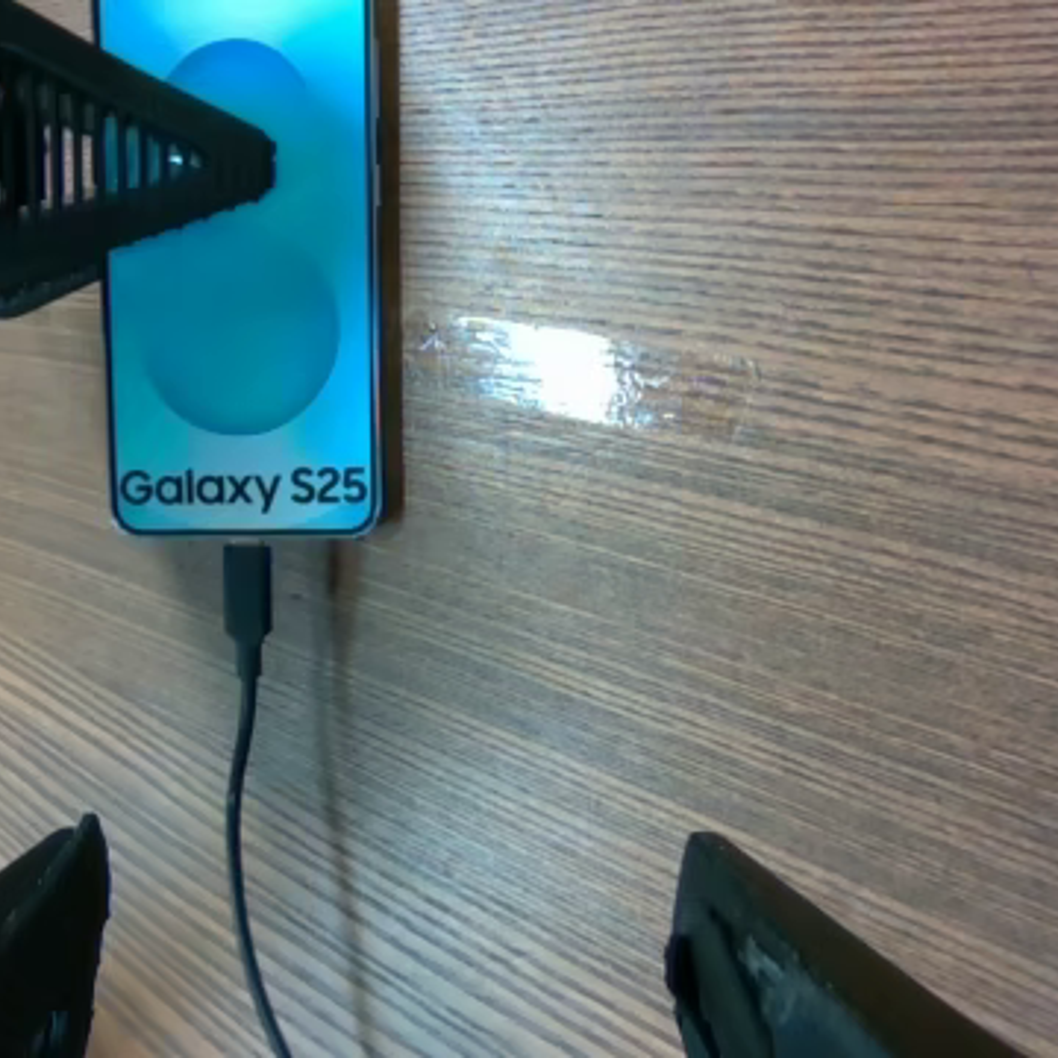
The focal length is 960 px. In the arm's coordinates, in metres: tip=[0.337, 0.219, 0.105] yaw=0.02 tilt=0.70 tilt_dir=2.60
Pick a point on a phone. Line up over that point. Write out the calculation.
Phone: pixel (239, 298)
Where the gripper would land: (734, 666)
Gap right in the picture ~ -0.114 m
Gap up in the picture ~ 0.079 m
Picture right, in the arm's axes = (cos(yaw), sin(yaw)) = (cos(0.02), sin(0.02)) = (1.000, 0.020)
Picture up, in the arm's axes = (-sin(yaw), cos(yaw)) = (-0.020, 1.000)
Move = gap right * picture right + gap up * picture up = -0.114 * (1.000, 0.020) + 0.079 * (-0.020, 1.000) = (-0.116, 0.077) m
Goal = tip + move = (0.337, 0.219) + (-0.116, 0.077) = (0.221, 0.296) m
Length of the move = sqrt((-0.116)**2 + 0.077**2) = 0.139 m
Lined up already (within 0.02 m)? 0.139 >= 0.02, so no
